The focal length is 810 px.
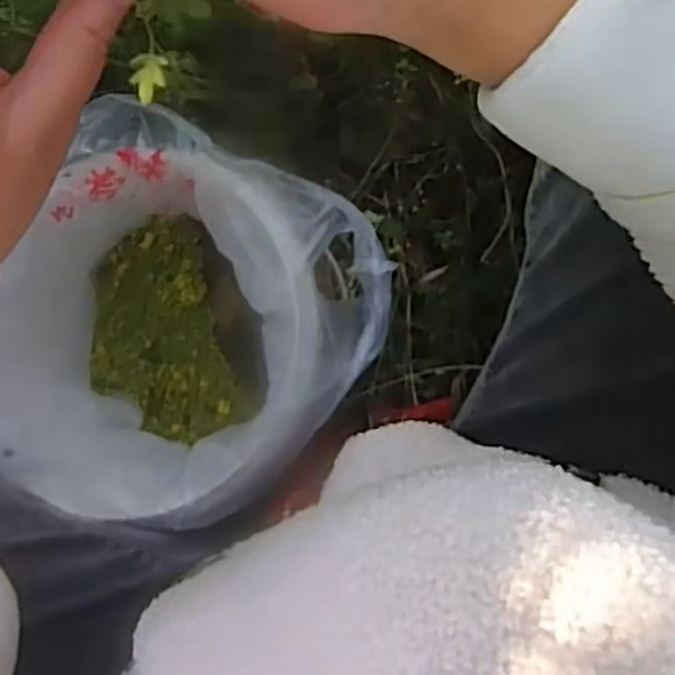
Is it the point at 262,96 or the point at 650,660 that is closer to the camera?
the point at 650,660

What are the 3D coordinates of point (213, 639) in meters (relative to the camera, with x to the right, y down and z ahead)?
(-0.037, 0.083, 0.257)

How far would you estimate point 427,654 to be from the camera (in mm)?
230

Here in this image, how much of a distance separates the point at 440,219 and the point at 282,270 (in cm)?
21.0

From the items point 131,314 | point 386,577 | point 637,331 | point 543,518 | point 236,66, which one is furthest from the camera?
point 131,314

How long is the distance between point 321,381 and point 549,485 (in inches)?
11.80

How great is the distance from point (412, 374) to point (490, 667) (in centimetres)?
46.5

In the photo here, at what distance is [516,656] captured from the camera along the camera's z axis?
0.699 feet

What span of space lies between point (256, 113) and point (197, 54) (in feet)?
0.21

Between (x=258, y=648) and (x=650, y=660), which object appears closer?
(x=650, y=660)

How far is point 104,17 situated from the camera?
20.1cm

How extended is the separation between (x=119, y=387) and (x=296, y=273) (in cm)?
25.5

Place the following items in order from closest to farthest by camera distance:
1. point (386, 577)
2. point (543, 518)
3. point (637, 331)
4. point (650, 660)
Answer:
1. point (650, 660)
2. point (543, 518)
3. point (386, 577)
4. point (637, 331)

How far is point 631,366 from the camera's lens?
0.38 meters

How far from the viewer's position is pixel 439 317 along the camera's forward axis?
670mm

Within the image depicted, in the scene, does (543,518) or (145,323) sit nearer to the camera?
(543,518)

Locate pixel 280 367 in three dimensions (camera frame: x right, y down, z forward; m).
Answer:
(-0.036, 0.015, 0.508)

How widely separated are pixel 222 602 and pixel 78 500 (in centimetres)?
25.7

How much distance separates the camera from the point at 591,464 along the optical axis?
1.369 ft

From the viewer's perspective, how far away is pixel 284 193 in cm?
49.8

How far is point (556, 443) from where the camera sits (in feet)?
1.40

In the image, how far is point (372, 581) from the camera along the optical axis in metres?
0.25

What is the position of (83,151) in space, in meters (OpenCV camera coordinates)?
(-0.164, -0.120, 0.502)
